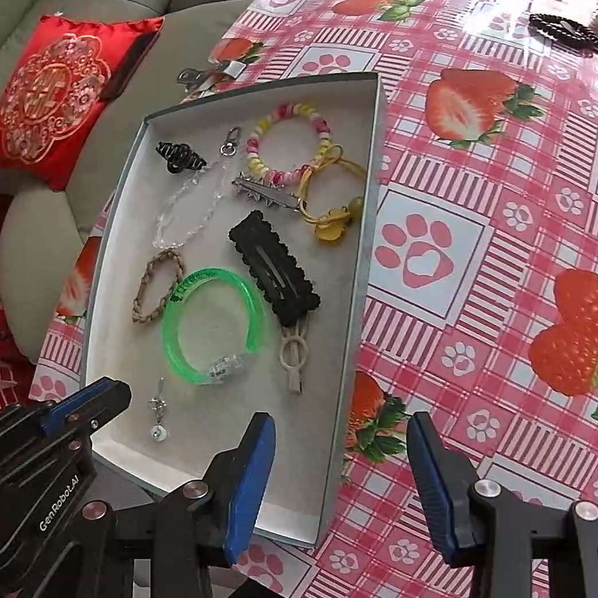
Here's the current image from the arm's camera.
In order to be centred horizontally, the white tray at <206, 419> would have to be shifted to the right.
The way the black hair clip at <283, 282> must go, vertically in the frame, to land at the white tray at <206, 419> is down.
